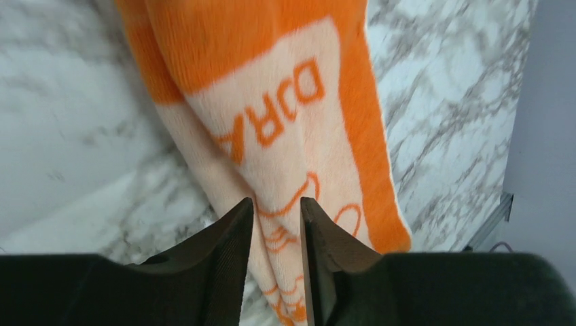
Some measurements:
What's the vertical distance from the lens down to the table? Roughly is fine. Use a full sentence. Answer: The camera is 0.18 metres above the table.
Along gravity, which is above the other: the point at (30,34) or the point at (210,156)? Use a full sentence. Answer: The one that's higher is the point at (210,156).
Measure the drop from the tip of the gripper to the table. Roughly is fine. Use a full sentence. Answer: The fingertips are 0.07 metres off the table.
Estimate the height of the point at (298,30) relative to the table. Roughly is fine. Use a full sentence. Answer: Relative to the table, the height of the point at (298,30) is 0.02 metres.
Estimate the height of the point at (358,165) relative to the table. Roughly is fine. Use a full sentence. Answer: Measured up from the table, the point at (358,165) is at 0.02 metres.
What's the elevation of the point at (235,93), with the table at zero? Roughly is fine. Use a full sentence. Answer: Relative to the table, the height of the point at (235,93) is 0.04 metres.
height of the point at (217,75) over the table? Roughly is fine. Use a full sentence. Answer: The point at (217,75) is 0.04 metres above the table.
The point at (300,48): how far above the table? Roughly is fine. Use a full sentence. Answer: Measured up from the table, the point at (300,48) is at 0.02 metres.
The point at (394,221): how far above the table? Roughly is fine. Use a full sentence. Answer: Measured up from the table, the point at (394,221) is at 0.02 metres.
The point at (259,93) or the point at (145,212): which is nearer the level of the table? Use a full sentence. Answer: Of the point at (259,93) and the point at (145,212), the point at (145,212) is lower.
